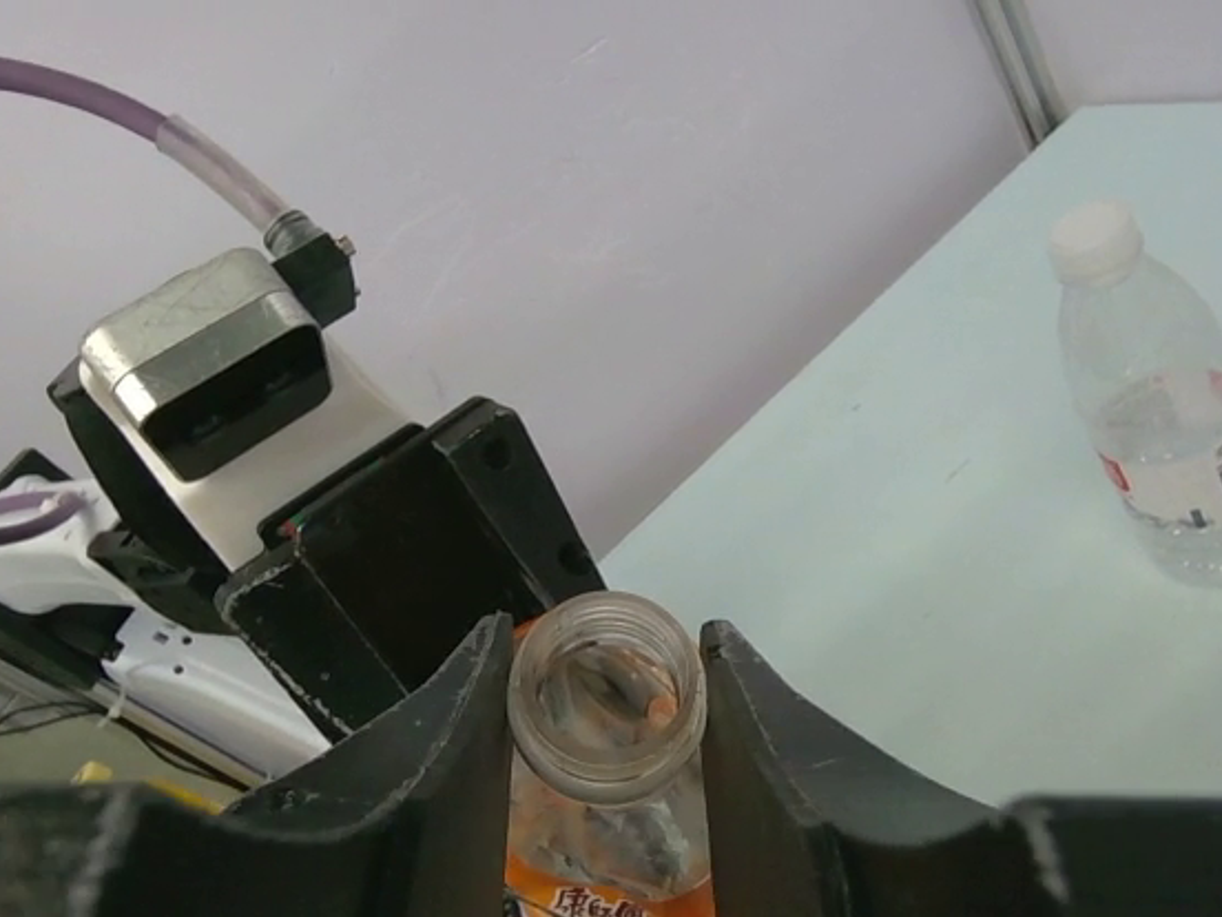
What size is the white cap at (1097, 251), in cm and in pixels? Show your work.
Real span ≈ 3.3 cm
Edge pixels: (1082, 205), (1107, 280)
Span in the image = √((1107 − 1082)² + (280 − 205)²) = 79 px
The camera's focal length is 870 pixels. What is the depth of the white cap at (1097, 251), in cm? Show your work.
Distance = focal length × real span / span in the image = 870 × 3.3 / 79 = 36.3 cm
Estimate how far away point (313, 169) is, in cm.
67.6
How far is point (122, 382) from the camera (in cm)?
17.4
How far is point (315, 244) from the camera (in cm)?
19.2
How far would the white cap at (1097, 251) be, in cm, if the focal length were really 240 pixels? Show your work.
Distance = focal length × real span / span in the image = 240 × 3.3 / 79 = 10.0 cm
